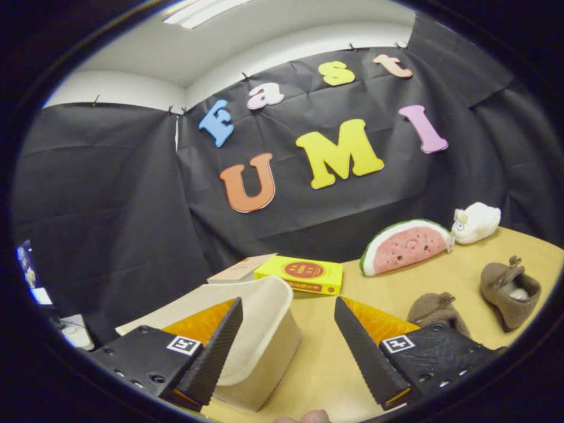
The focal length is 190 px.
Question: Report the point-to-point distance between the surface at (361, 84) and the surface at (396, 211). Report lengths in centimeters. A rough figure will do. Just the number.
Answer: 81

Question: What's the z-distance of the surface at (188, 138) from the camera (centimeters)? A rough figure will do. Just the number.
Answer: 113

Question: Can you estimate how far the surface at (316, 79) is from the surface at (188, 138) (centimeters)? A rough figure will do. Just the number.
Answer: 95

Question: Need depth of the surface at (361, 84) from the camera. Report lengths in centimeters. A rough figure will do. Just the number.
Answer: 74

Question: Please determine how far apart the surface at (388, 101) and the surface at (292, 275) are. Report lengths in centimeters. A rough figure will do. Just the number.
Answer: 104

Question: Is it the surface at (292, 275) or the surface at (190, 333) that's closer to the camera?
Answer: surface at (190, 333)

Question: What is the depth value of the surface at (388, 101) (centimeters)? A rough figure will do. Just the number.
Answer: 70

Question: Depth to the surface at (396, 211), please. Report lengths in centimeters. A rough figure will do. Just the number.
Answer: 75

